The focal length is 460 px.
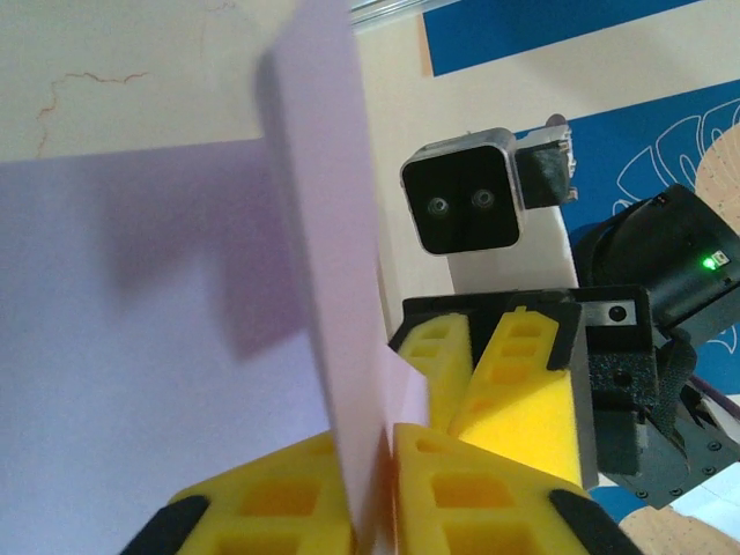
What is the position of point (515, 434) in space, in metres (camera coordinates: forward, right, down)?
(0.114, 0.036, 0.039)

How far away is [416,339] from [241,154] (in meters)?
0.266

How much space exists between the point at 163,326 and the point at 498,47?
615 mm

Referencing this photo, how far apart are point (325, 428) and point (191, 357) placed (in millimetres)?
195

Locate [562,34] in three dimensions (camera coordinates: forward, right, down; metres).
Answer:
(0.630, 0.268, -0.339)

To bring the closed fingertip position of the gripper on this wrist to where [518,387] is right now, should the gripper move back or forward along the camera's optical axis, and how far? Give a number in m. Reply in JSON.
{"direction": "forward", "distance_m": 0.026}

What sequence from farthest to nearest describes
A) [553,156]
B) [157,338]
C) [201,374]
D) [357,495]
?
[201,374]
[157,338]
[553,156]
[357,495]

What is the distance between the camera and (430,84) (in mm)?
683

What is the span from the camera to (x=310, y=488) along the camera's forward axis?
6.9 cm

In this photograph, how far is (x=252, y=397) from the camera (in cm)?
32.8

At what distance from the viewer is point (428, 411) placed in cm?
12.5

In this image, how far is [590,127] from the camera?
2.073ft

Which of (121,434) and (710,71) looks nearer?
(121,434)

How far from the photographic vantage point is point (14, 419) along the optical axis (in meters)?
0.176

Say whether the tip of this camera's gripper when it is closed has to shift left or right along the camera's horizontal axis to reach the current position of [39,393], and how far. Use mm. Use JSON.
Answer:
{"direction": "left", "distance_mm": 139}

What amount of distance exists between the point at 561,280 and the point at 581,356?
0.054 meters

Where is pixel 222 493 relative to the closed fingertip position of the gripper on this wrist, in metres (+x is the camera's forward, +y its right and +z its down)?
(-0.029, -0.023, -0.004)

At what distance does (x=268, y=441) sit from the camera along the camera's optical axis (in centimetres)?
33.9

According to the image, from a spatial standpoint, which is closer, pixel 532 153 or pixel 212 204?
pixel 532 153

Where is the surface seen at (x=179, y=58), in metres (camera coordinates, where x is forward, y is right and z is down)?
(0.310, -0.131, -0.150)

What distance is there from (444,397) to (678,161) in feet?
2.104

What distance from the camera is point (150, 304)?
251 millimetres

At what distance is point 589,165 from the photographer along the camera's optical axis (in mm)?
637

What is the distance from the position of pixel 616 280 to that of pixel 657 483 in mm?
113

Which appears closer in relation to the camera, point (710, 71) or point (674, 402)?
point (674, 402)

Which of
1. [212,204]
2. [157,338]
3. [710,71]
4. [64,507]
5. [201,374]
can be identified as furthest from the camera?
[710,71]

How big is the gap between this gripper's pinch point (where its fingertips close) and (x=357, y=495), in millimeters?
34
